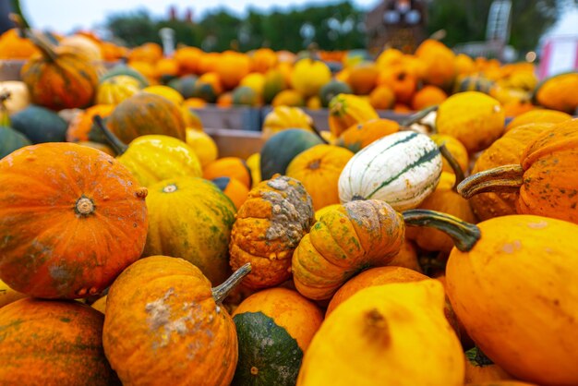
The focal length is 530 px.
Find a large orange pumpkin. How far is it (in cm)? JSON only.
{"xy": [59, 77], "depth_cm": 86.2}
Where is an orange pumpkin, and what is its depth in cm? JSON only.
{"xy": [270, 230], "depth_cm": 45.8}
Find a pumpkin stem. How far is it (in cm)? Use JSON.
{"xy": [445, 225], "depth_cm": 38.1}
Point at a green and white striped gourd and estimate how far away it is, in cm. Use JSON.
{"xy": [393, 171], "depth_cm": 51.5}
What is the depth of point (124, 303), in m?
0.375
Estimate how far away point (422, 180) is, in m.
0.513
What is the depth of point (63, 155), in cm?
40.5
